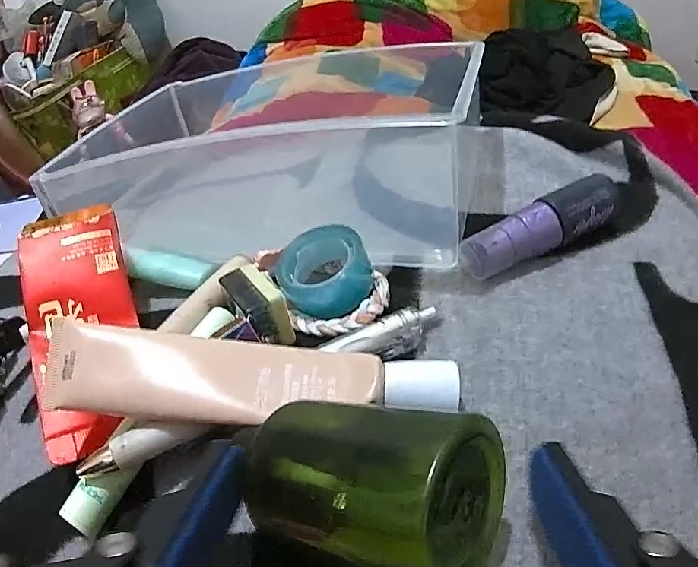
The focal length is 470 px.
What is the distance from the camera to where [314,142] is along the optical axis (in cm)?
18.6

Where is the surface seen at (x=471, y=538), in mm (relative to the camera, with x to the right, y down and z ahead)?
(27, 56, 91)

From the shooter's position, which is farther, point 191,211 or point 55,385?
point 191,211

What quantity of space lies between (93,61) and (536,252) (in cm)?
188.4

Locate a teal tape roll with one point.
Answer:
(325,272)

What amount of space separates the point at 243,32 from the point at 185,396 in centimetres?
193.4

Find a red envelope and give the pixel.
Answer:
[74,314]

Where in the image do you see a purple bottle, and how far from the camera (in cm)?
(546, 226), 19.5 cm

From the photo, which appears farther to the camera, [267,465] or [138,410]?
[138,410]

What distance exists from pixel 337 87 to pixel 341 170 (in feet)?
0.535

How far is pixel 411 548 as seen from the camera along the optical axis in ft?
0.265

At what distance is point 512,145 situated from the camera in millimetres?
285

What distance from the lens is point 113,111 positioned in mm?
1527

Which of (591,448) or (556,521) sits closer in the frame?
(556,521)

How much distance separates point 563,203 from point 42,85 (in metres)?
2.060

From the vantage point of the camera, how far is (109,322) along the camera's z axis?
0.628 feet

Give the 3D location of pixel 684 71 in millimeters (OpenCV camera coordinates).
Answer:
(1344, -924, 1427)

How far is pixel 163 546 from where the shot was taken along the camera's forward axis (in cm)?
6.8

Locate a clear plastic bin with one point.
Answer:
(272, 185)

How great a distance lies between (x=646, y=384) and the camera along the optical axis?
0.140 meters

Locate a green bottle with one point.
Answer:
(379, 489)

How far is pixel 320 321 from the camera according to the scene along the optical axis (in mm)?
187

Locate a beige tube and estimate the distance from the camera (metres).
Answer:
(211,382), 0.141 metres
